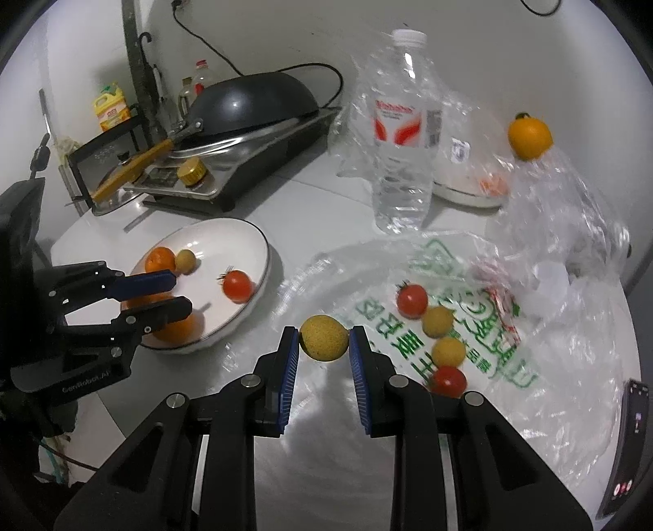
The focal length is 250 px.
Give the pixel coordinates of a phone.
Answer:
(629, 441)

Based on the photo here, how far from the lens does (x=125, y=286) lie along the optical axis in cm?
14.8

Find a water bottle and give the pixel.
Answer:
(402,134)

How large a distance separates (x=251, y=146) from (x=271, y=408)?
0.354m

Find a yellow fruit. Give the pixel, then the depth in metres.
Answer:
[325, 337], 0.116 metres

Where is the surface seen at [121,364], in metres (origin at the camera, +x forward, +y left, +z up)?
(0.094, 0.107, -0.052)

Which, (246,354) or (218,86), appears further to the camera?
(218,86)

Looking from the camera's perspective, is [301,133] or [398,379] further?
[301,133]

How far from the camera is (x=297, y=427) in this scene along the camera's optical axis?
0.490ft

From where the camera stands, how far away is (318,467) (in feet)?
0.420

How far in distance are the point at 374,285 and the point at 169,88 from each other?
1.100 metres

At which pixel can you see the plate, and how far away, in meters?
(229, 228), 0.279 meters

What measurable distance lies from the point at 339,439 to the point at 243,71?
852 mm

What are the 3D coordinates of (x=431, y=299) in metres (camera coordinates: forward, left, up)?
(0.215, -0.100, -0.030)

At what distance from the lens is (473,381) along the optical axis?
6.18 inches

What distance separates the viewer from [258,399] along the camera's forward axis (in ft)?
0.241

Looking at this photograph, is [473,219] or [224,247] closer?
[224,247]

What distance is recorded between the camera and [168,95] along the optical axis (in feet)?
2.316

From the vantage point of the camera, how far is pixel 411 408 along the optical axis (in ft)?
0.208

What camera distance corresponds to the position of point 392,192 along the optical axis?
0.250m

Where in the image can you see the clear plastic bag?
[469, 339]

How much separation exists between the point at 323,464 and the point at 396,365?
93mm
